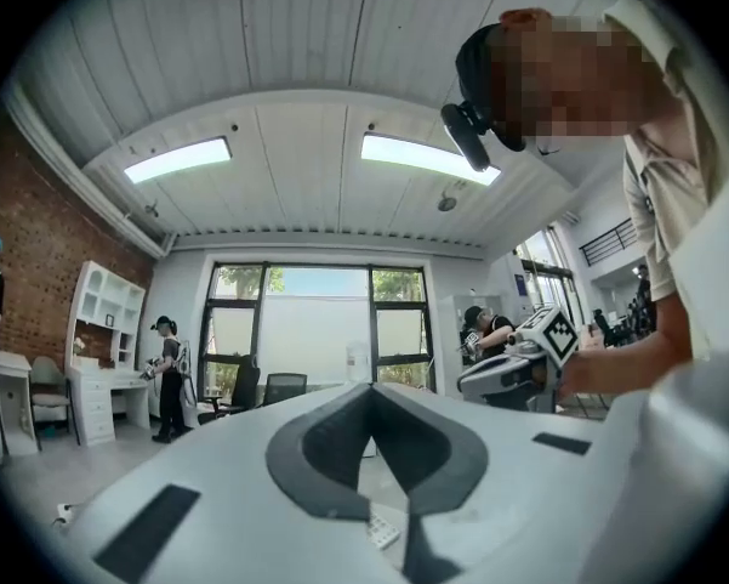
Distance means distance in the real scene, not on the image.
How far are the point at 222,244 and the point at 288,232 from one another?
1.078 m

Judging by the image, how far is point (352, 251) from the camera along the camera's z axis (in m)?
2.791

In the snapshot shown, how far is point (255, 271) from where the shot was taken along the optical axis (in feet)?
9.202

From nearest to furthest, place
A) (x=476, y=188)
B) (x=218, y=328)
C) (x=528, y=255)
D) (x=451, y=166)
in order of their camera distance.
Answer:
(x=451, y=166) < (x=476, y=188) < (x=218, y=328) < (x=528, y=255)

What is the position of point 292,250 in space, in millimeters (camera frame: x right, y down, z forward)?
(-1091, -630, 2647)

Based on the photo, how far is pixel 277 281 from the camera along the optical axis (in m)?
2.802

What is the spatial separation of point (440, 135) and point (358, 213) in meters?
1.345

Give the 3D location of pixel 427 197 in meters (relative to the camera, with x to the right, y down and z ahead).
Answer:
(0.774, -1.171, 2.034)

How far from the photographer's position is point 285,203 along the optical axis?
2058 mm

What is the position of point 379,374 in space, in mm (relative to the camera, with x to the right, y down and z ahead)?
(214, 1231, 2571)

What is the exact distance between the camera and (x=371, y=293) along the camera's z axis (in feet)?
9.578

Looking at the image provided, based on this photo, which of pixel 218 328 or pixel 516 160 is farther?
pixel 218 328

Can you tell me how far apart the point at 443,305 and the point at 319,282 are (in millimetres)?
1938

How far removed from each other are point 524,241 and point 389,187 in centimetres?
234.1

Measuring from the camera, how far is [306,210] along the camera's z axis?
2213 millimetres

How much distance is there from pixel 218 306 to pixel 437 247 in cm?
374.6

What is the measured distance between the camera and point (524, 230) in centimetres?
219.6

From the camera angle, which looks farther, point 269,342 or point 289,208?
point 269,342

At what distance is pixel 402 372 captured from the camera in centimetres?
263.8

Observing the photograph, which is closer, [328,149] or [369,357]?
[328,149]

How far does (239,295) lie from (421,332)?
3.048 metres

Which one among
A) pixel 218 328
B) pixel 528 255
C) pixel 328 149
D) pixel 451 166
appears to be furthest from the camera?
pixel 528 255

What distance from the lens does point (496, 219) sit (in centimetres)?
232.1
